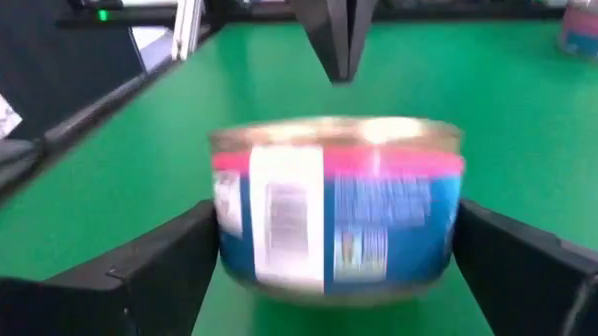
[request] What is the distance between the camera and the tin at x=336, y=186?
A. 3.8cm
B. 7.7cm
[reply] B
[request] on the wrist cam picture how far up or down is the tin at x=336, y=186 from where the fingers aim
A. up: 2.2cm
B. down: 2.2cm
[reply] A
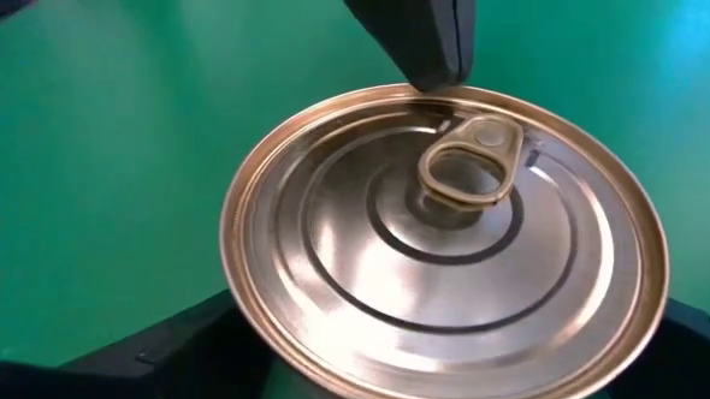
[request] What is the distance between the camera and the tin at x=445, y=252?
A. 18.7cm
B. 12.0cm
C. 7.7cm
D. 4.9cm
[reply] C
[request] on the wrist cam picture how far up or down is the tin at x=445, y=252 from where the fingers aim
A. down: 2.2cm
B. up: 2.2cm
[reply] B
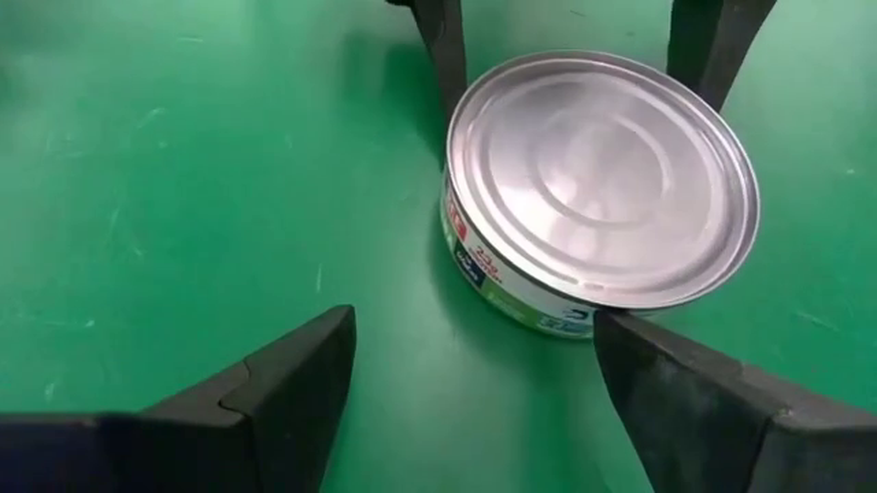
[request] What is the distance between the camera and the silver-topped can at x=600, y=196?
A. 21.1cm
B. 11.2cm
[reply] B
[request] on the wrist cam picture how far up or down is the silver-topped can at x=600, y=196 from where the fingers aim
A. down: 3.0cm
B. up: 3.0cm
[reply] B
